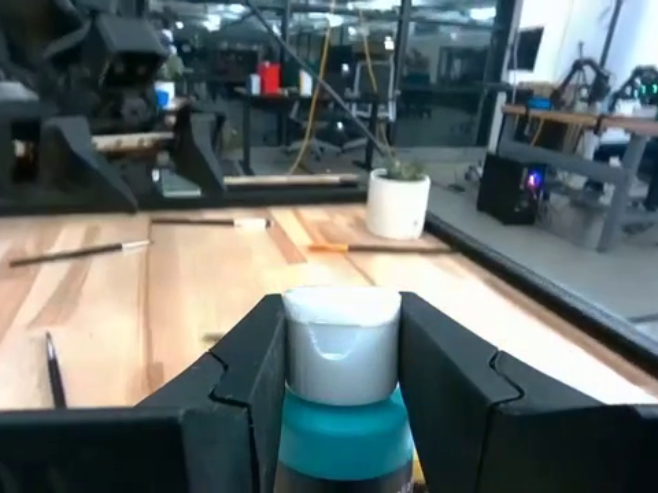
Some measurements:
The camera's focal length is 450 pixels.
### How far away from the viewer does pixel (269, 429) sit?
8.0 centimetres

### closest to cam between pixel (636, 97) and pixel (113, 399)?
pixel (113, 399)

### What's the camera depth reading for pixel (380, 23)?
480.1 centimetres

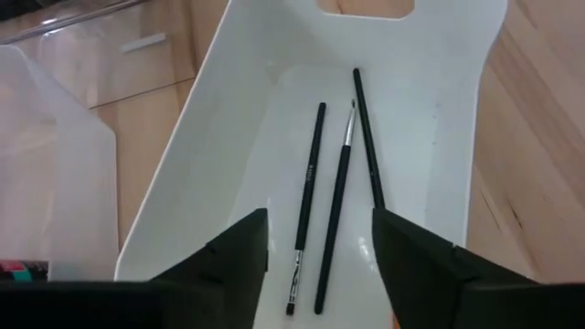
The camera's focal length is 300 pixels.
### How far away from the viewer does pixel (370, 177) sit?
20.0 centimetres

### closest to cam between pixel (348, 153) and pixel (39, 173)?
pixel (348, 153)

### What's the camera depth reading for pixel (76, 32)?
30.1 centimetres

